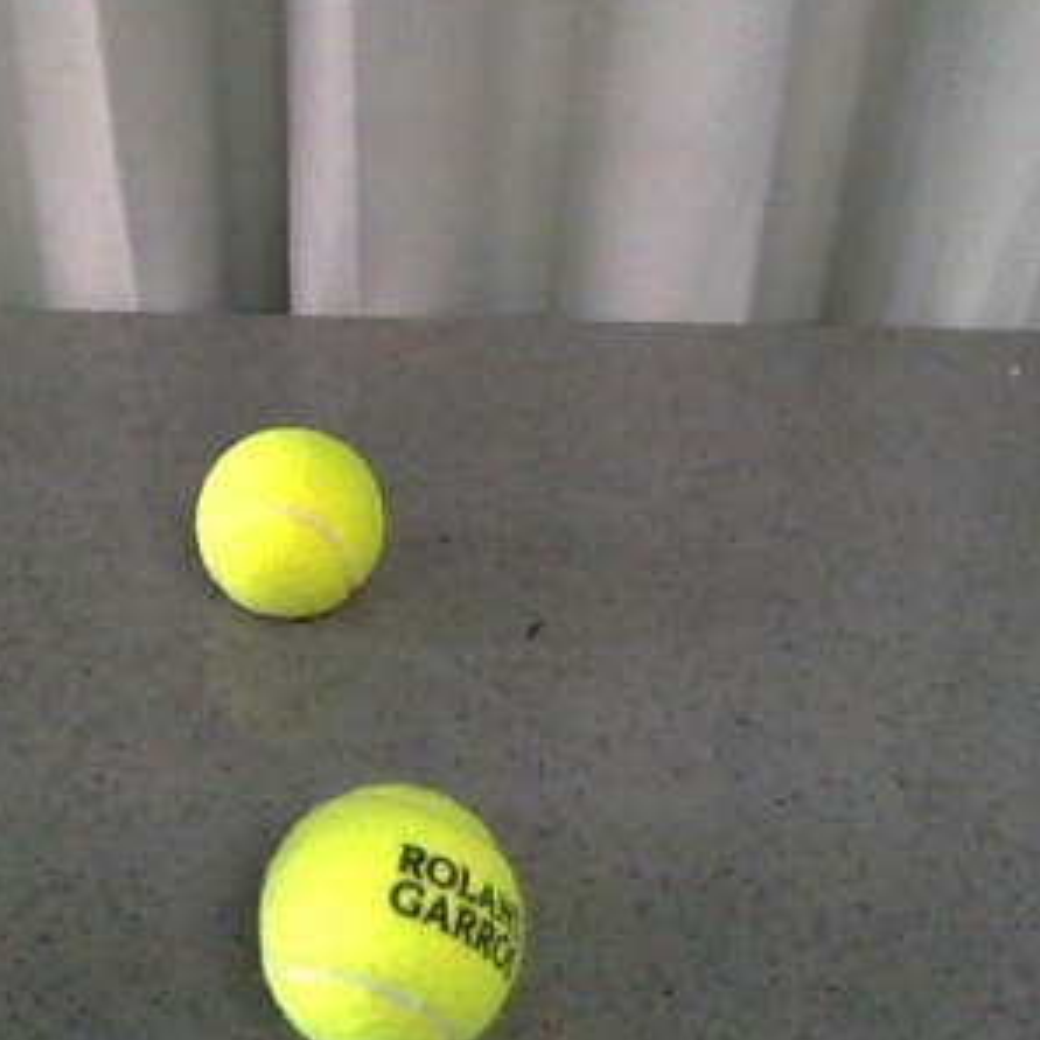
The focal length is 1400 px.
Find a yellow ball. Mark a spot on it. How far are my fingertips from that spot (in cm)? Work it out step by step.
Where the fingertips would meet: at (482, 649), depth ~ 10.0 cm
Yellow ball: at (390, 894), depth ~ 33.2 cm
Ahead = object depth - fingertip depth = 33.2 - 10.0 = 23.2 cm
Right of the fingertips ~ -0.4 cm
Down from the fingertips ~ 11.1 cm
Distance = sqrt(ahead**2 + right**2 + down**2) = sqrt(23.2**2 + (-0.4)**2 + 11.1**2) = 25.7 cm
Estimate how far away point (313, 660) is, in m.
0.491
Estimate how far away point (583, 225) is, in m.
0.718
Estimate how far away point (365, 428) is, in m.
0.618
